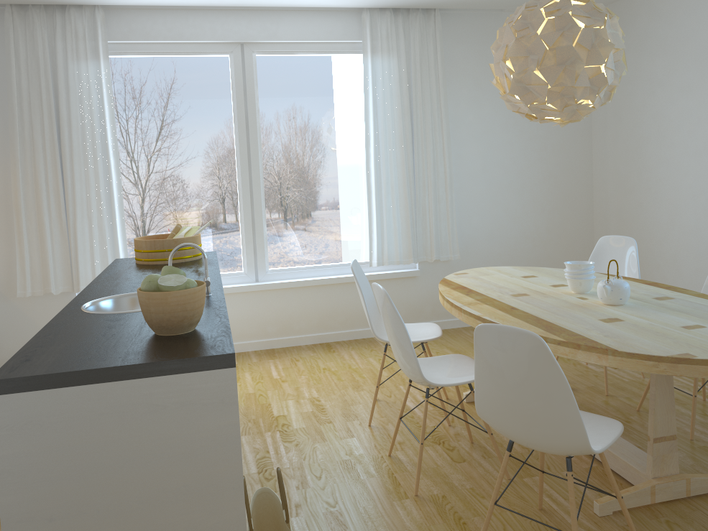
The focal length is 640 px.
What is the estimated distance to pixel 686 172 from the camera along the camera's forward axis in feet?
15.1

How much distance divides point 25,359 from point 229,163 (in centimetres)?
348

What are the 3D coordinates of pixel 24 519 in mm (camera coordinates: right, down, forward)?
(-830, 638, 1651)

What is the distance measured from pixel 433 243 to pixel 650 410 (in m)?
2.82

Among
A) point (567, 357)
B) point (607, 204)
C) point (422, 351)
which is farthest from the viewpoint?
point (607, 204)

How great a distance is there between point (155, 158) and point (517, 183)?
10.0 ft

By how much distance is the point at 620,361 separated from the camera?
7.58 ft

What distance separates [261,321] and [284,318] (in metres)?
0.18

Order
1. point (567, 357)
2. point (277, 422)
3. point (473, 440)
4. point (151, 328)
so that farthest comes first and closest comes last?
1. point (277, 422)
2. point (473, 440)
3. point (567, 357)
4. point (151, 328)

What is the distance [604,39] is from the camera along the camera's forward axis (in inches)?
108

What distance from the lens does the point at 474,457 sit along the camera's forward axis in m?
3.16

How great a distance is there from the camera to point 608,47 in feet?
9.03

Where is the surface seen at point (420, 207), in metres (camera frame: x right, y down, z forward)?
(0.55, -0.49, 5.30)

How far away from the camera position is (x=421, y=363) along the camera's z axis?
314 centimetres

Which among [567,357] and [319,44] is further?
[319,44]

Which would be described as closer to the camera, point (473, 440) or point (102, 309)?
point (102, 309)

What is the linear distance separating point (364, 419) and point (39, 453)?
225 centimetres

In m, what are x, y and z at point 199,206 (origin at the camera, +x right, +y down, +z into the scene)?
(-1.23, -0.47, 5.05)

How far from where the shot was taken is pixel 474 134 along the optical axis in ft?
17.7

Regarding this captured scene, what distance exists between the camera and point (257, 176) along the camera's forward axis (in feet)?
16.7

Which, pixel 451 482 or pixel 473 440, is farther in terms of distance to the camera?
pixel 473 440

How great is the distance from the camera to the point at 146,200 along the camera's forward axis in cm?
496

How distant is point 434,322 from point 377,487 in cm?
274
